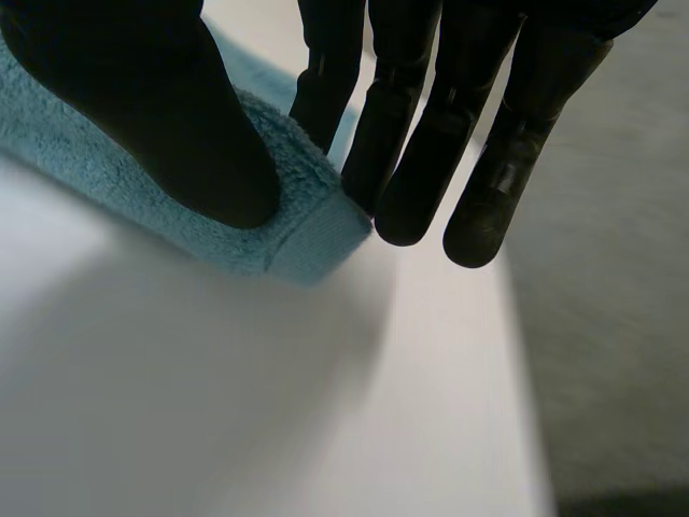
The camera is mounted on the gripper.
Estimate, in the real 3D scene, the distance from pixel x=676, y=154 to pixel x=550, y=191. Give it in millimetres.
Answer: 156 mm.
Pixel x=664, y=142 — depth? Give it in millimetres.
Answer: 553 mm.
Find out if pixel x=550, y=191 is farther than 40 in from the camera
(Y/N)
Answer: N.
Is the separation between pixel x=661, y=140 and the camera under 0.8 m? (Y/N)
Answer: Y.
